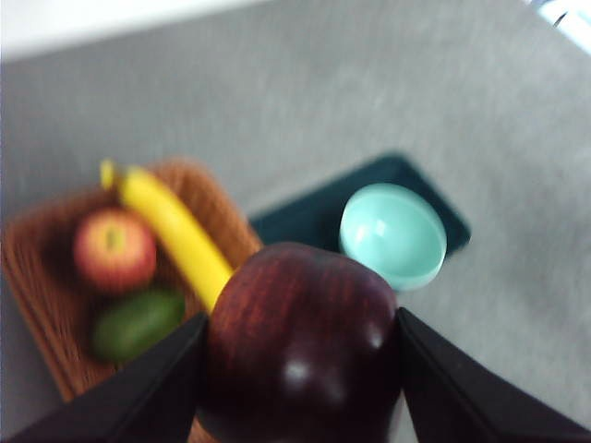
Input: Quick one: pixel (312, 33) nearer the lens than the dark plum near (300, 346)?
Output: No
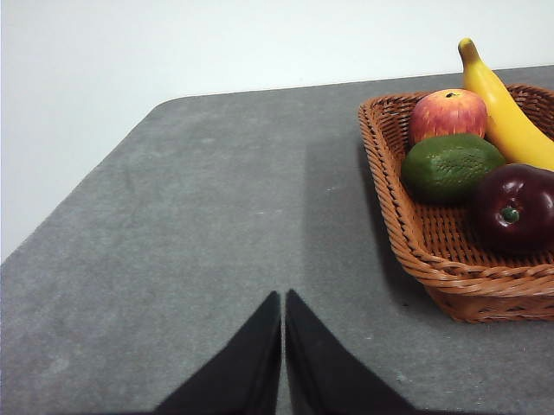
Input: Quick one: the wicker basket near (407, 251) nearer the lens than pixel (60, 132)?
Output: Yes
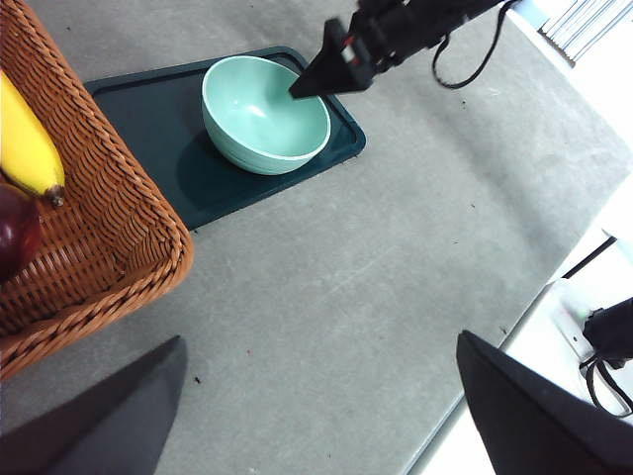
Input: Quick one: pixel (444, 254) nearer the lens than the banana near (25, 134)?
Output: No
